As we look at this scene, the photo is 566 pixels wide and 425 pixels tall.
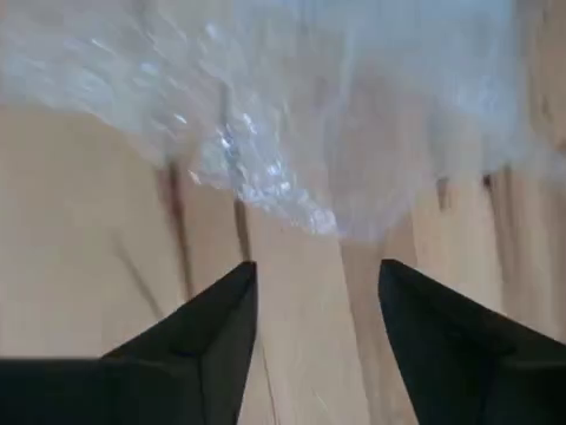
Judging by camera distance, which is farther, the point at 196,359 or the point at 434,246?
the point at 434,246

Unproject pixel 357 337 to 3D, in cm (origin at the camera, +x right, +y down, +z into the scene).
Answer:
(3.8, 6.3, 19.3)

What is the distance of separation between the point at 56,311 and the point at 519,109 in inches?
9.57

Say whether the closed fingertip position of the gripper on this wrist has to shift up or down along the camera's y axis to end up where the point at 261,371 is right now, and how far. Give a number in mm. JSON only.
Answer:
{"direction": "down", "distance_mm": 59}

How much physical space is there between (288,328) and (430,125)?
0.122 metres

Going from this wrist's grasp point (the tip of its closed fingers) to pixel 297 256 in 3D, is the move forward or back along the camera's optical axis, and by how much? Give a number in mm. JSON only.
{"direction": "forward", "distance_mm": 75}

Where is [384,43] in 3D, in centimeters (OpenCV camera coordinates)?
(4.8, -8.0, 17.9)

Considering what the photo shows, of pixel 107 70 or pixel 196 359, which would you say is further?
pixel 107 70

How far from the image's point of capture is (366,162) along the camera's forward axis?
0.604ft

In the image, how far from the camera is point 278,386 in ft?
0.623

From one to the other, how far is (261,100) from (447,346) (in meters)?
0.134

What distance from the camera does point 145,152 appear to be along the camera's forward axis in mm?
168

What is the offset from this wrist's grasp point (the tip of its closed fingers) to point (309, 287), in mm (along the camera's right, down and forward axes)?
(1, 18, 78)

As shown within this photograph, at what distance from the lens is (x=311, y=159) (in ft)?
0.591

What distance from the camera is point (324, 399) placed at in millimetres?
195

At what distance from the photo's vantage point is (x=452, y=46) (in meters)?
0.185

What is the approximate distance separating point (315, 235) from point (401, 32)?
105 mm

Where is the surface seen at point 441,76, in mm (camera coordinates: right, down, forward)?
(78, -67, 185)

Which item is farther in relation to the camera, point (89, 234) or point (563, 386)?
point (89, 234)

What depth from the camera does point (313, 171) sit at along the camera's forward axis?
7.11 inches

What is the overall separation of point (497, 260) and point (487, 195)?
0.117 feet

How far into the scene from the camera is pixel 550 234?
204 millimetres

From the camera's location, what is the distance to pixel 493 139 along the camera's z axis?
0.193 m

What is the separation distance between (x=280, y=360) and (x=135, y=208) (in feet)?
0.329

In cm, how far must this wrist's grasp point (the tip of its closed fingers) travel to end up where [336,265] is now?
8.0
